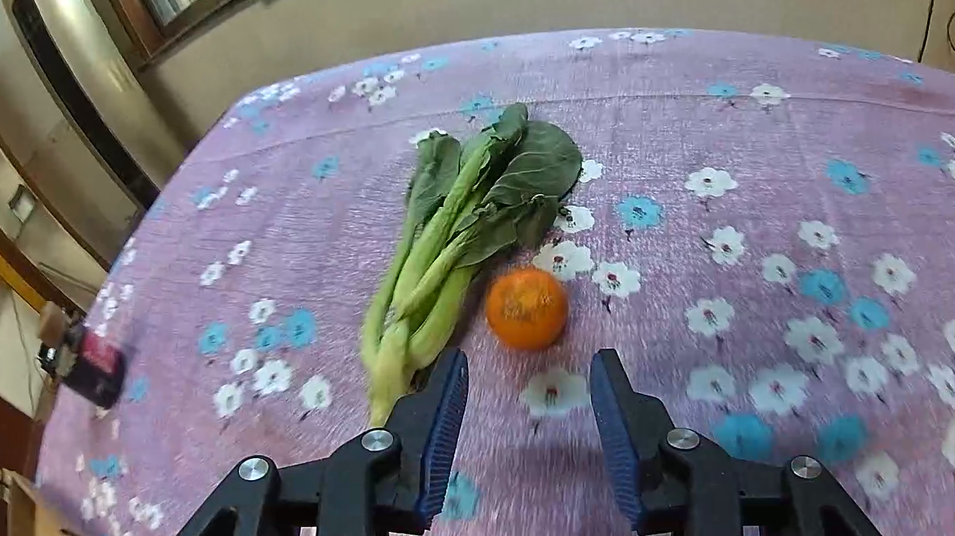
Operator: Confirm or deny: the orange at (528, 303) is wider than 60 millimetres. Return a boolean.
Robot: False
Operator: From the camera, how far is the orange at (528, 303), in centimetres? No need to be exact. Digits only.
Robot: 16
